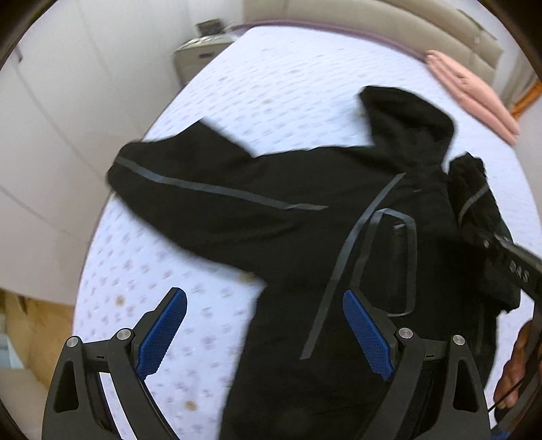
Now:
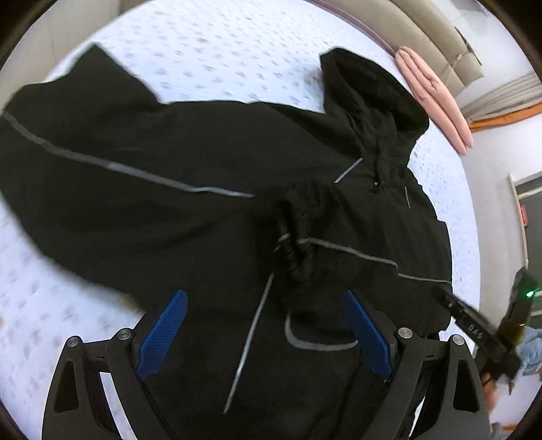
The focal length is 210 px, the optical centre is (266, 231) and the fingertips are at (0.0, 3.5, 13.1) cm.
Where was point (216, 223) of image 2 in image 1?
[303, 224]
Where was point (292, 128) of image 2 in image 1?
[346, 162]
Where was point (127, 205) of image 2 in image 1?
[247, 216]
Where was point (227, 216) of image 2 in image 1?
[310, 220]
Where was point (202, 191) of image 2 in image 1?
[291, 208]
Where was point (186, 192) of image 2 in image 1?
[281, 209]
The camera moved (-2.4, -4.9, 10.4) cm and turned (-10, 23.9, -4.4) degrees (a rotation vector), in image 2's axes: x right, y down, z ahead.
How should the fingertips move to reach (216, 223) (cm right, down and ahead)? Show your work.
Same point in image 1: (303, 224)
Lens distortion: small
With the camera's turn undone = (303, 224) rotated by (10, -23.9, 4.4) degrees = (216, 185)
Shift in y = 185 - 223 = -38 px
Pixels from centre = 185 - 231 = -46 px
Depth = (focal length * move down - pixels from centre * move ahead) / shift = (210 * (-4.9) - (-46) * 10.4) / (-38) = (-1029 - (-478.4)) / (-38) = -550.6 / (-38) = 14.5 cm
Right of the camera = (x - centre x) * depth / focal length = (216 - 266) * 14.5 / 210 = -3.5 cm
Down from the camera = (y - centre y) * depth / focal length = (223 - 231) * 14.5 / 210 = -0.6 cm
From the fingertips = (right, down, depth) - fingertips = (-3.5, -0.6, 14.5) - (0.0, 3.5, 13.1) = (-3.5, -4.1, 1.4) cm
Would closing now pinch that exact spot? no
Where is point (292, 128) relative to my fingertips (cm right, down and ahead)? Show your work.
Same point in image 1: (346, 162)
Lens distortion: too large to triangulate
Estimated depth ~ 21.5 cm
Right of the camera ~ 3.0 cm
Down from the camera ~ -11.7 cm
From the fingertips = (right, down, depth) - fingertips = (3.0, -11.7, 21.5) - (0.0, 3.5, 13.1) = (3.0, -15.2, 8.4) cm
Would closing now pinch that exact spot? no
